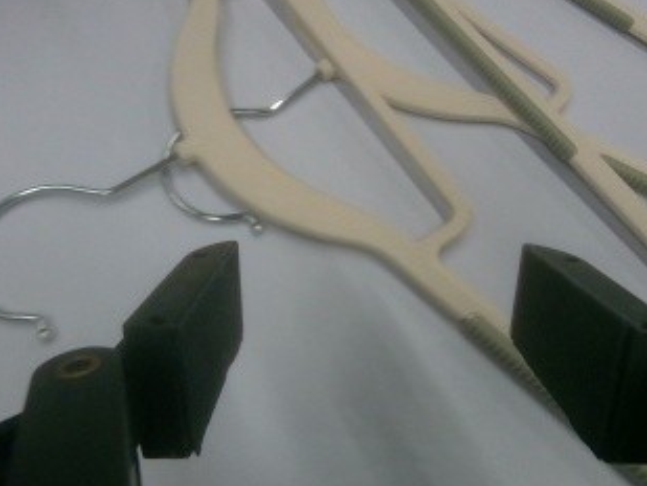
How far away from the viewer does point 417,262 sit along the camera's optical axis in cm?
15.2

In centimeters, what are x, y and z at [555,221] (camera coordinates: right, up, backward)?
(8.5, 0.8, -16.3)

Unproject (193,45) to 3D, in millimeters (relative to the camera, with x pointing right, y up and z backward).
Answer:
(-52, 80, -184)

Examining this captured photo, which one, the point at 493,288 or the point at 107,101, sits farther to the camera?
the point at 107,101

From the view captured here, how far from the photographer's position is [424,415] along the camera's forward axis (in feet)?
0.442

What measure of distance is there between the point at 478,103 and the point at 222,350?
145mm

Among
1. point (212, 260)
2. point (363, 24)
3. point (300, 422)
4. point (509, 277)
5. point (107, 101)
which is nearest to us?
point (212, 260)

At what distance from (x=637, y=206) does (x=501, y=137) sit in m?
0.056

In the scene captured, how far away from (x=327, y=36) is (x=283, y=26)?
20 millimetres

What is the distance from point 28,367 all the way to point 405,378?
113 mm

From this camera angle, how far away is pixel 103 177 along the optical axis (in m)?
0.162

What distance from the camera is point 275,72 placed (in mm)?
183

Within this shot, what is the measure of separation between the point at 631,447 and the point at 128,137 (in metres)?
0.171

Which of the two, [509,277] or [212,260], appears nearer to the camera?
[212,260]

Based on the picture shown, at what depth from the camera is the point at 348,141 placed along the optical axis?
0.172 m

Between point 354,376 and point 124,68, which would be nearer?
point 354,376

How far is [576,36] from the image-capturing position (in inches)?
7.89

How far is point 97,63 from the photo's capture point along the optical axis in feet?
0.596

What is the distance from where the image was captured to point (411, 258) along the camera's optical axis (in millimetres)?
152

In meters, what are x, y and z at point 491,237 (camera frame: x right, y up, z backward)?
(0.059, 0.002, -0.159)

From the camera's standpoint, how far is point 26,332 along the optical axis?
0.140m

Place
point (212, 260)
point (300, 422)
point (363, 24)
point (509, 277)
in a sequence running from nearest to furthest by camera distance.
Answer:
point (212, 260) < point (300, 422) < point (509, 277) < point (363, 24)
